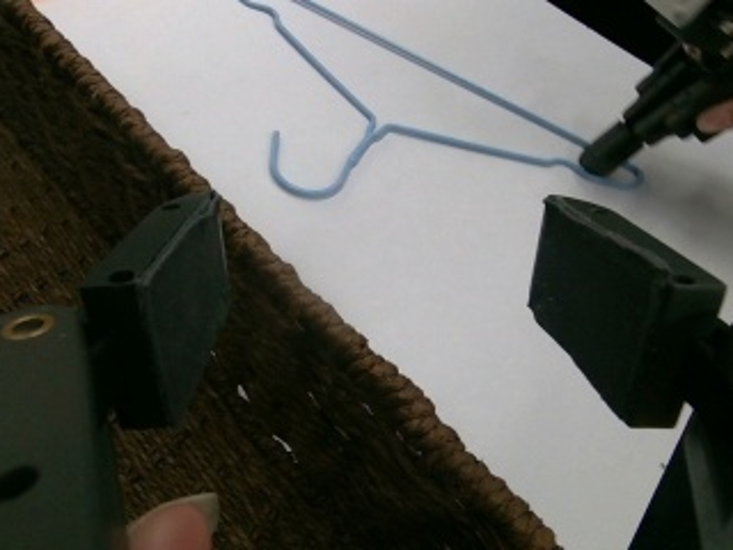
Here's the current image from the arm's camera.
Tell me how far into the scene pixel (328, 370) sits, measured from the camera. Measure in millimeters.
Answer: ~136 millimeters
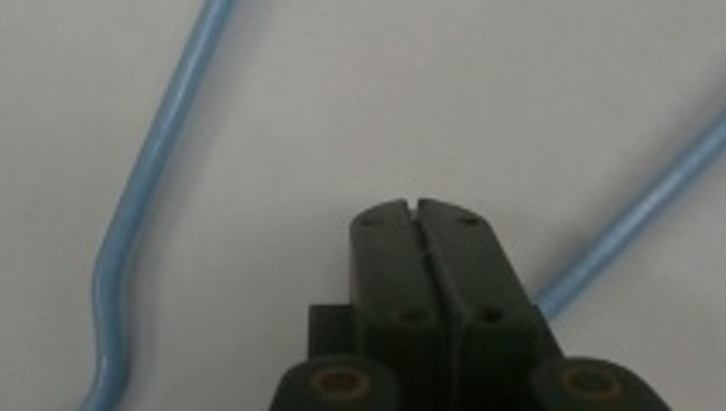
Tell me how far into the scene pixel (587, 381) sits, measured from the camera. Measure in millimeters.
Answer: ~71 millimeters
